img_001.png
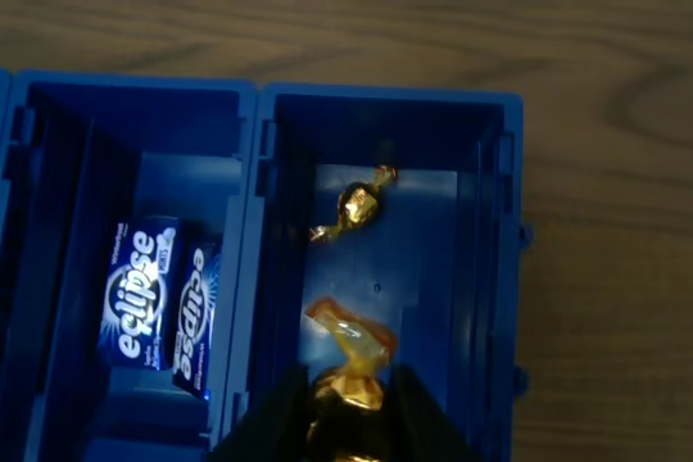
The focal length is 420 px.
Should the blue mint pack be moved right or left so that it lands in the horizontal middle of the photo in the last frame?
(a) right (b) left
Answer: (a) right
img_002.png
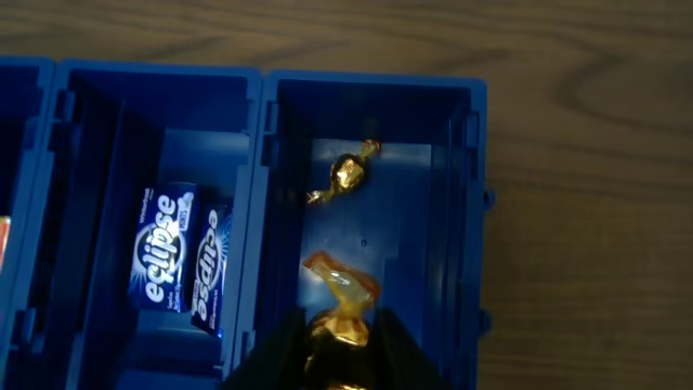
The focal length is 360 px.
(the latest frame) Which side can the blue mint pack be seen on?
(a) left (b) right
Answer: (a) left
